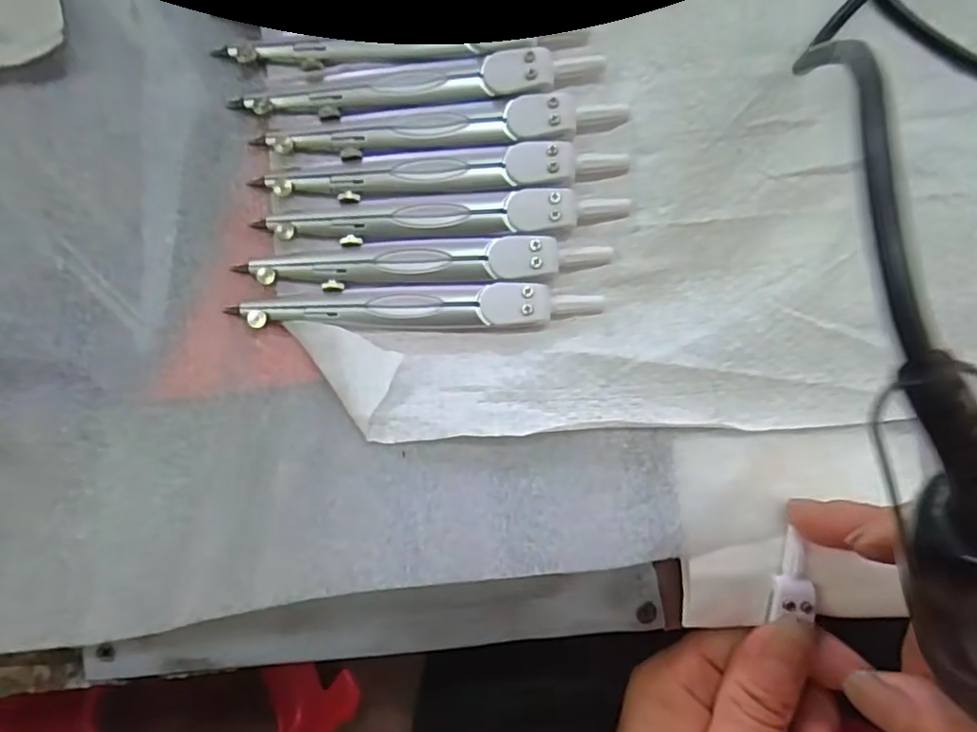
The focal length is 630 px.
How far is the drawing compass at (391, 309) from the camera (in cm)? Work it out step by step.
Edge pixels: (228, 306), (605, 304)
Real span ≈ 13.0 cm
Apparent span = √((605 − 228)² + (306 − 304)²) = 377 px
Depth = focal length × real span / apparent span = 630 × 13.0 / 377 = 21.7 cm
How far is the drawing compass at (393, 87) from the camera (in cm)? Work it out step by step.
Edge pixels: (255, 114), (602, 58)
Real span ≈ 12.2 cm
Apparent span = √((602 − 255)² + (114 − 58)²) = 351 px
Depth = focal length × real span / apparent span = 630 × 12.2 / 351 = 21.9 cm
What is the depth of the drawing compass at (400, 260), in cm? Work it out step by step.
Edge pixels: (232, 269), (612, 248)
Real span ≈ 13.1 cm
Apparent span = √((612 − 232)² + (269 − 248)²) = 381 px
Depth = focal length × real span / apparent span = 630 × 13.1 / 381 = 21.7 cm
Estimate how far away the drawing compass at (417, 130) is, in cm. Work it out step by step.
Edge pixels: (254, 144), (627, 109)
Real span ≈ 13.0 cm
Apparent span = √((627 − 254)² + (144 − 109)²) = 375 px
Depth = focal length × real span / apparent span = 630 × 13.0 / 375 = 21.8 cm
